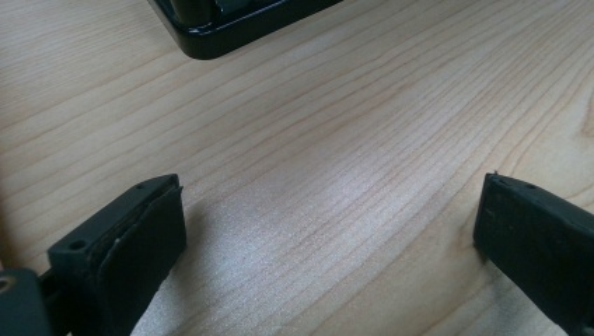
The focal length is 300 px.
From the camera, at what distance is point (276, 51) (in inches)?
5.18

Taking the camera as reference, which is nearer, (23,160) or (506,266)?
(506,266)

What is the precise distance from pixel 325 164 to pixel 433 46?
77mm

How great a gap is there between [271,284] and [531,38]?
0.152 m

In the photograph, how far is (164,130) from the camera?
113 mm

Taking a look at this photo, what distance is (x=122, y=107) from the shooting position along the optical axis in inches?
4.66

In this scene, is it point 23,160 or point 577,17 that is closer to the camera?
point 23,160

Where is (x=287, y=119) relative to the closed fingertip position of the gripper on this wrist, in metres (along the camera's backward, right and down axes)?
(-0.003, -0.014, -0.025)

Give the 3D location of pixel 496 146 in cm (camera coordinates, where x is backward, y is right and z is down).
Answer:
(-10.9, 7.3, -0.8)

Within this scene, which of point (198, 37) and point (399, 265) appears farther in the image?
point (198, 37)

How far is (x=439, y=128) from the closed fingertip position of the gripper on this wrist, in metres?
0.048

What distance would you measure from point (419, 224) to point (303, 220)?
0.122 feet

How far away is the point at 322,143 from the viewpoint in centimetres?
11.0

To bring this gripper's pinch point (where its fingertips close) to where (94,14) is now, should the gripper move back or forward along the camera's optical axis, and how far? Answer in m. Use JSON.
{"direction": "forward", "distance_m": 0.031}

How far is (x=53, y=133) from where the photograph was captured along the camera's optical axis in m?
0.113

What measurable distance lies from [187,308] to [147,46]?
4.34 inches

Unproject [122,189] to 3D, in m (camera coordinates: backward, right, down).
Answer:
(-0.103, -0.059, 0.008)

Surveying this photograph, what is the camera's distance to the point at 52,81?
12.4 centimetres

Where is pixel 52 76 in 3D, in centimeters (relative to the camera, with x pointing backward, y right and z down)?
(-12.6, -10.2, -3.8)

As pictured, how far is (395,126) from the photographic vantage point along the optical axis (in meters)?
0.113

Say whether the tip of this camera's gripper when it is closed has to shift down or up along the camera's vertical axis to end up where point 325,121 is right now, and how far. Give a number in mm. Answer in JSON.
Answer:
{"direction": "up", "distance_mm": 24}

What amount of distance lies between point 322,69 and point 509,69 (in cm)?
7.8

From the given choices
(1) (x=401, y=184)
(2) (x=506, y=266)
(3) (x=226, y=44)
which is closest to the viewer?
(2) (x=506, y=266)

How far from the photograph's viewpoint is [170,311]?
86 millimetres

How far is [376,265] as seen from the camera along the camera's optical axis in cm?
9.1

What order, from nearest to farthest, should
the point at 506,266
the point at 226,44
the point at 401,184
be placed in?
the point at 506,266, the point at 401,184, the point at 226,44

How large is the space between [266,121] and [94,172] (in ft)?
0.208
